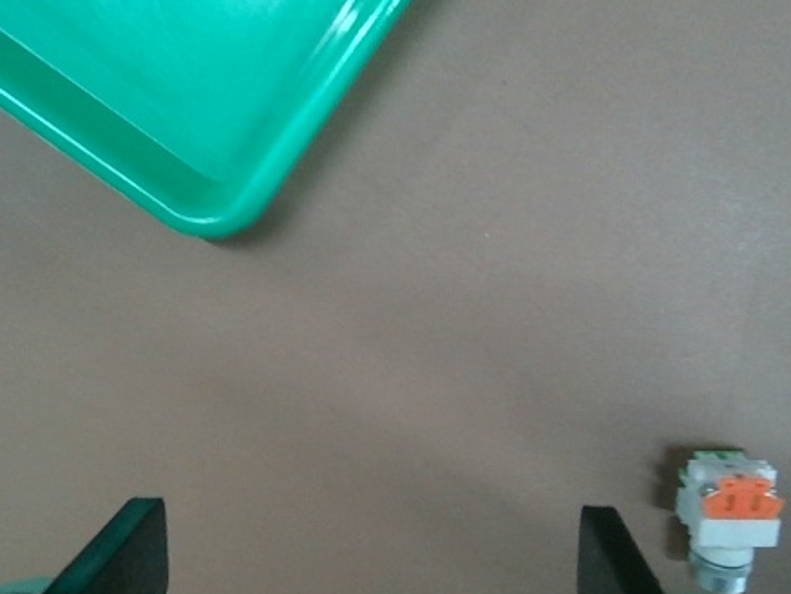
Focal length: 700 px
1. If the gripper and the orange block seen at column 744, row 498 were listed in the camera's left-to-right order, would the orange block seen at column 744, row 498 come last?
yes
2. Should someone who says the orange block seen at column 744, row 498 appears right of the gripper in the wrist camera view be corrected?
no
